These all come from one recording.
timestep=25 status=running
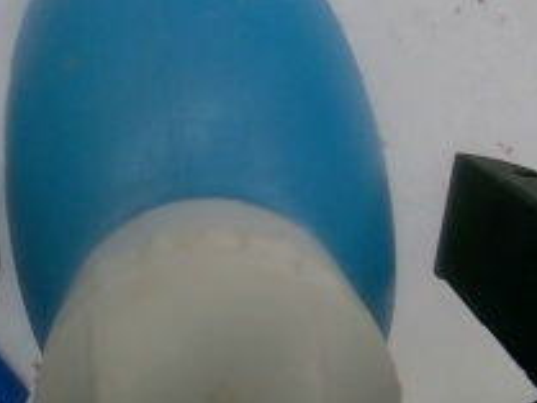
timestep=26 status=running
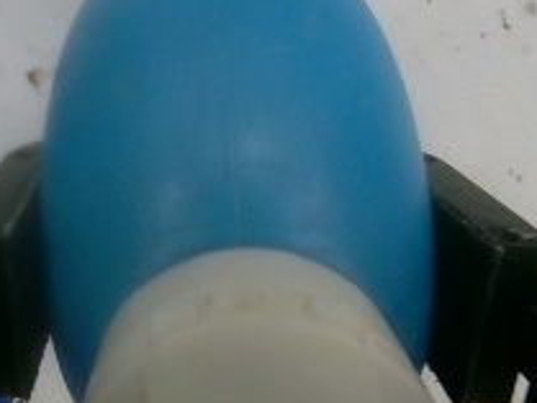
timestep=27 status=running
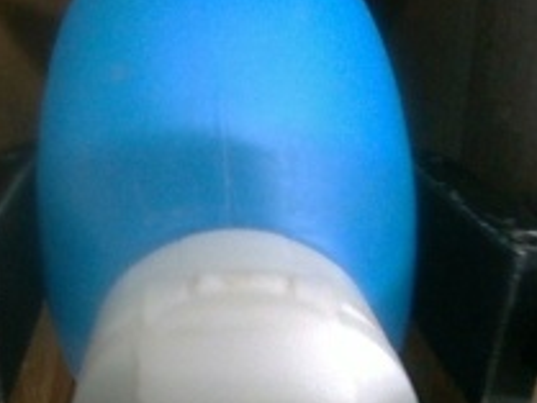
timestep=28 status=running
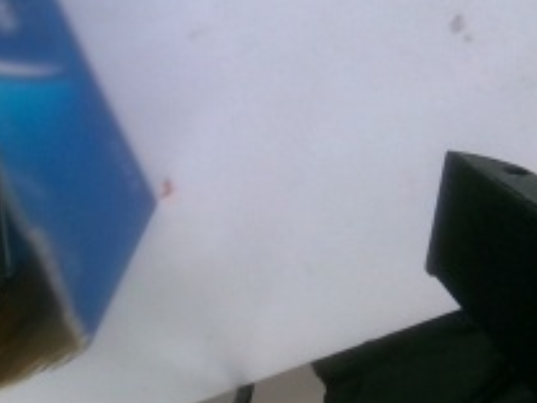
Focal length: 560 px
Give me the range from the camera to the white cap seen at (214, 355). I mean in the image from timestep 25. 38 mm or so.
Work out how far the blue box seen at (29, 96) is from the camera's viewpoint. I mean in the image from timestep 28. About 208 mm.
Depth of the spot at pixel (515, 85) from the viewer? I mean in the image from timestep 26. Depth: 240 mm.
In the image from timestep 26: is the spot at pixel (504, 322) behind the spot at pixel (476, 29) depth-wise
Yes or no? no
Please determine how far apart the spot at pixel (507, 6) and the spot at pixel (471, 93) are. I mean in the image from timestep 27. Estimated: 14 mm.
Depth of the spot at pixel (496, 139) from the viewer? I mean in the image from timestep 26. It's roughly 247 mm from the lens.
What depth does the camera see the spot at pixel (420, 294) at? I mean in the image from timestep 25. About 269 mm.
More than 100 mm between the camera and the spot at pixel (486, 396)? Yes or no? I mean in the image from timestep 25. yes
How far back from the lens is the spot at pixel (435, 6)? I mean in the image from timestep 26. 224 mm.
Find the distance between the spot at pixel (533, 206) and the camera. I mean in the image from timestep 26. It's about 260 mm away.
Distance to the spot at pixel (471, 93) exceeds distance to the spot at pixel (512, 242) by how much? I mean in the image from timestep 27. The gap is 20 mm.
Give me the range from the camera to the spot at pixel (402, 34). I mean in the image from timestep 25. The camera is 229 mm from the spot at pixel (402, 34).
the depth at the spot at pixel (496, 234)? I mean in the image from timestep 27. Looks like 73 mm.
